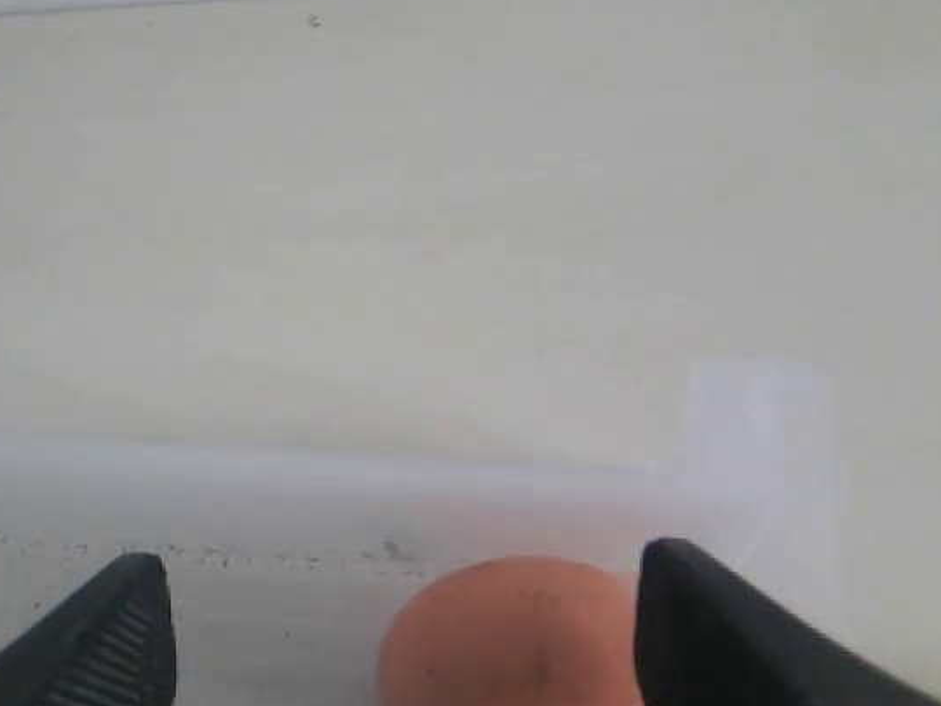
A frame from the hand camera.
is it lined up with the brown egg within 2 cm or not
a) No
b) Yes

a

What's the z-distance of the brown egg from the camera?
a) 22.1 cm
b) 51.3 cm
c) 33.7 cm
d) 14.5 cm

d

